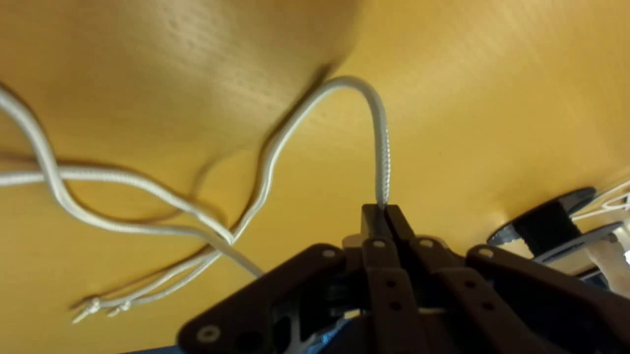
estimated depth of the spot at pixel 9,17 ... 12 cm
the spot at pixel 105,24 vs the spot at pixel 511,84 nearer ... The spot at pixel 105,24
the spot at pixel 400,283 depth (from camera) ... 10 cm
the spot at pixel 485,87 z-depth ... 26 cm
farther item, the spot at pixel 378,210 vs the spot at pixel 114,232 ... The spot at pixel 114,232
